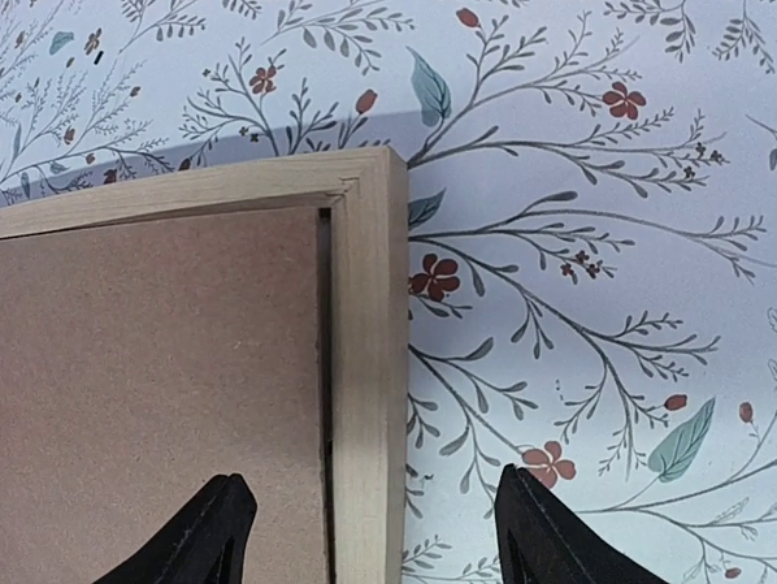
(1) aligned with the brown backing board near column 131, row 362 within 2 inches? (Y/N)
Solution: N.
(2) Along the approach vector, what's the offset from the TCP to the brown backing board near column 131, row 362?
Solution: Around 2.5 inches.
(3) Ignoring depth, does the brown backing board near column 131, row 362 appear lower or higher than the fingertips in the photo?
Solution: Higher.
